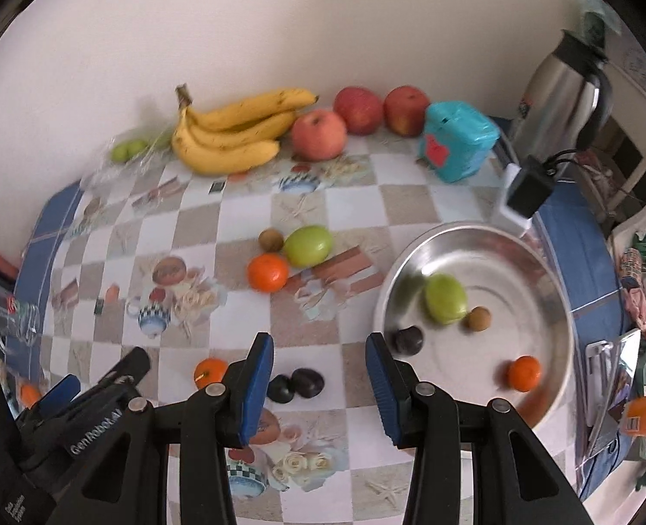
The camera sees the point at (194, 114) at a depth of 31.5 centimeters.
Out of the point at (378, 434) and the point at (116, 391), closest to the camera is the point at (116, 391).
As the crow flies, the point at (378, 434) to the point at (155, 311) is 27.1 centimeters.
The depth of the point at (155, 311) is 25.9 centimeters.
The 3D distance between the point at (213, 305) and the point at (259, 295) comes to 5.3 centimeters.
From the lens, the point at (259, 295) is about 26.1 centimeters away.
